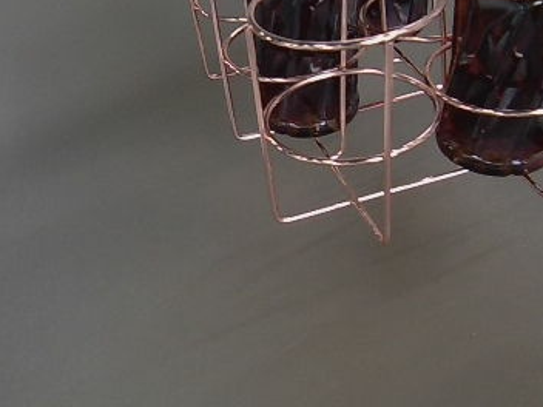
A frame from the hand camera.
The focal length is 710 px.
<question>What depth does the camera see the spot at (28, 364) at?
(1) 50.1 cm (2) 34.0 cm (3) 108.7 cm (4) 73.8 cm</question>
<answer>(1) 50.1 cm</answer>
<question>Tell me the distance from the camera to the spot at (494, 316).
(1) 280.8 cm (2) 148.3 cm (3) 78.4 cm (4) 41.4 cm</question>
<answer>(4) 41.4 cm</answer>
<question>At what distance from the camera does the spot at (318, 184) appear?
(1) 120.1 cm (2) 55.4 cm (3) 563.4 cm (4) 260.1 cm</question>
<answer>(2) 55.4 cm</answer>
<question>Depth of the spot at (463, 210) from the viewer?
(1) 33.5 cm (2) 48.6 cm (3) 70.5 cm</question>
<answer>(2) 48.6 cm</answer>
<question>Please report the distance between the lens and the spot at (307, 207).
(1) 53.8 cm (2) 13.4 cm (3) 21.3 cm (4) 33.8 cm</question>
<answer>(1) 53.8 cm</answer>
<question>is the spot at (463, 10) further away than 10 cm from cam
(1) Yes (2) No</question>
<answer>(1) Yes</answer>
